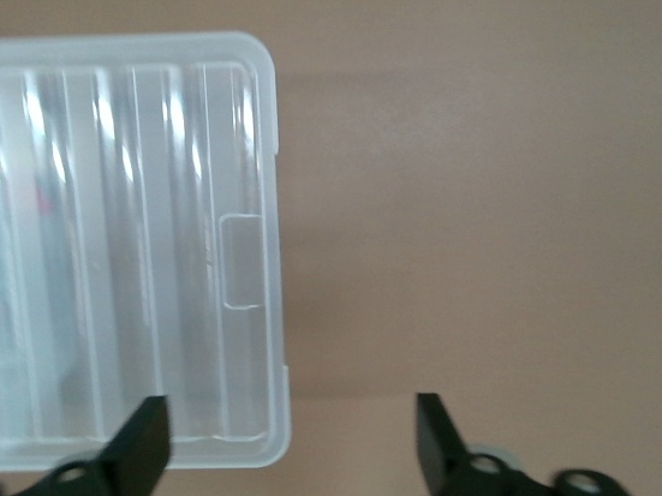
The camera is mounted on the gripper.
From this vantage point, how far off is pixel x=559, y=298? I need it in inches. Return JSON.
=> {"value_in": 24.0}
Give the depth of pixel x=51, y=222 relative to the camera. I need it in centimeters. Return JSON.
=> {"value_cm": 45.8}
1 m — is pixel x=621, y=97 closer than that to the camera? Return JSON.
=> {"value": true}
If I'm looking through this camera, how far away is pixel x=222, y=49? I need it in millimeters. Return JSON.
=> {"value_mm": 387}
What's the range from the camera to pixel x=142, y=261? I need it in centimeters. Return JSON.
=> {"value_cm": 45.3}
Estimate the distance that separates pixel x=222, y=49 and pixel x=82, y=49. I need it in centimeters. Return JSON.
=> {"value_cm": 12.0}
